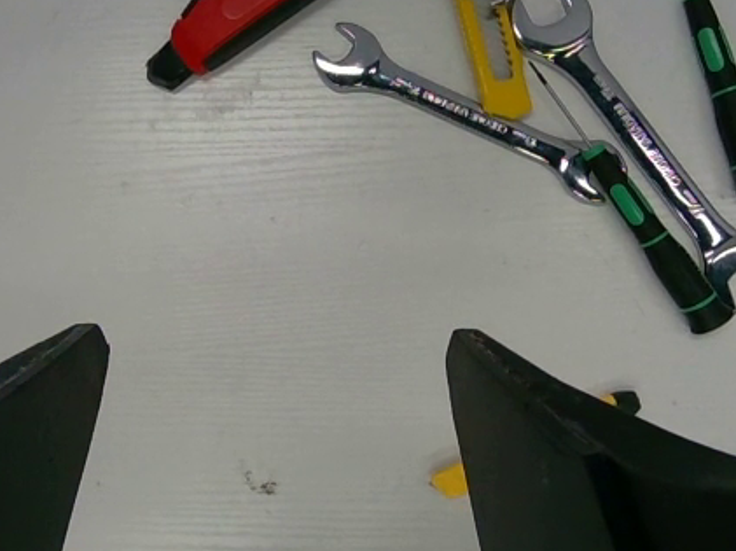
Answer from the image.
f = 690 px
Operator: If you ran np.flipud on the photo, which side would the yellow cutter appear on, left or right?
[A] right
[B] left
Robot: [A]
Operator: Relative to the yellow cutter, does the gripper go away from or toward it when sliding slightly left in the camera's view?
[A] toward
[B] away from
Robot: [B]
